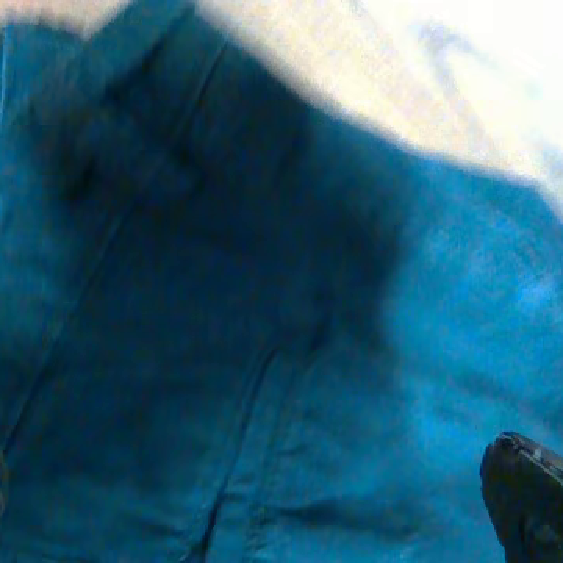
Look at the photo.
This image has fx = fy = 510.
If the end effector travels 4.9 centimetres straight along where it's pointed, does it stop short of the navy garment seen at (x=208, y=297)?

Yep

Tell me if the navy garment is further right than the fingers.

Nope

